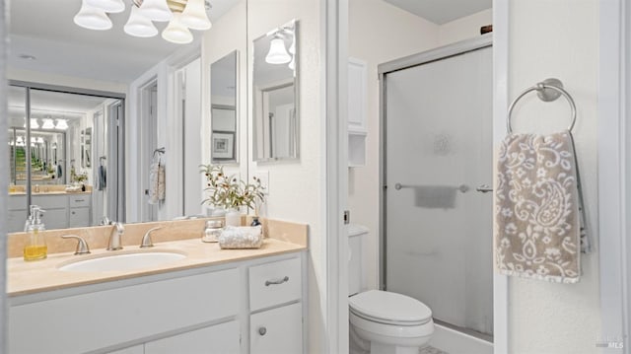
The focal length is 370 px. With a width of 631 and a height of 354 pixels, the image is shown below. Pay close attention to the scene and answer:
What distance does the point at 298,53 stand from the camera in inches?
72.7

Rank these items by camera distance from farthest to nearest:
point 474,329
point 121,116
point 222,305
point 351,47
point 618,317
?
1. point 351,47
2. point 474,329
3. point 121,116
4. point 222,305
5. point 618,317

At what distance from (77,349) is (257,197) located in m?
1.08

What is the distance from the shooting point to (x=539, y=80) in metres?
1.02

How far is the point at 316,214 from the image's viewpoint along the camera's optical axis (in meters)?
1.73

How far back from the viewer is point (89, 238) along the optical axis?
1.64 meters

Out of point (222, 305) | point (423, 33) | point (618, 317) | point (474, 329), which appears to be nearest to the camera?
point (618, 317)

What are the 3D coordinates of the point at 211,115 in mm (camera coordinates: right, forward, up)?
(-608, 2152, 358)

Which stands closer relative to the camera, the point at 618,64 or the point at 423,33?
the point at 618,64

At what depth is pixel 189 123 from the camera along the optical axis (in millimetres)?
2059

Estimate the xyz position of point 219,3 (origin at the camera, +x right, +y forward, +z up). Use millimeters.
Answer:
(-539, 2062, 973)

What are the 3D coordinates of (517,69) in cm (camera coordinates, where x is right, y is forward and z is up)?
(58, 107, 31)

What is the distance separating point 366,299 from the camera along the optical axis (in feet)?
7.14

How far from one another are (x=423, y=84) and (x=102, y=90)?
1.99 meters

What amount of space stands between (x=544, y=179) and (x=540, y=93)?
0.26 meters

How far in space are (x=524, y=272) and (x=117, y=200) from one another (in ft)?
5.60

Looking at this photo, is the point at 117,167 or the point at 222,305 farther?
the point at 117,167

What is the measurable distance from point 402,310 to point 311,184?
88cm

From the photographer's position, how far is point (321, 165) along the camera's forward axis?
170 cm

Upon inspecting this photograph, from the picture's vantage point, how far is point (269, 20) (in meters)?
2.01

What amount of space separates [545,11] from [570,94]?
0.24 m

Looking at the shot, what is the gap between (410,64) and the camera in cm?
266
